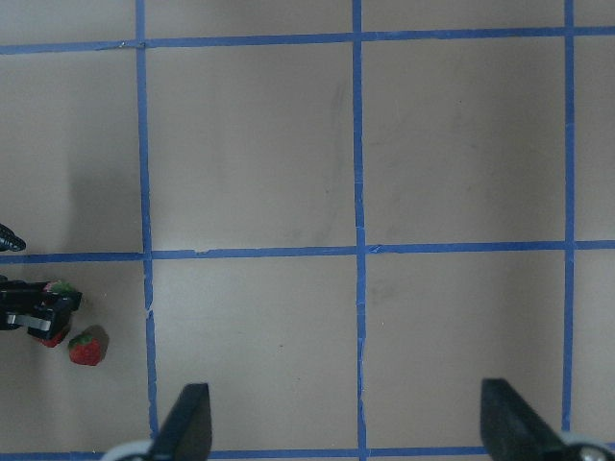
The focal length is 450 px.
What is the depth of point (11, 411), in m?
0.52
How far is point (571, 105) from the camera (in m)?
0.49
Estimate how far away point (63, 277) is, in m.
0.51
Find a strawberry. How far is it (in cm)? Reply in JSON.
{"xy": [84, 346], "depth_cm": 48.8}
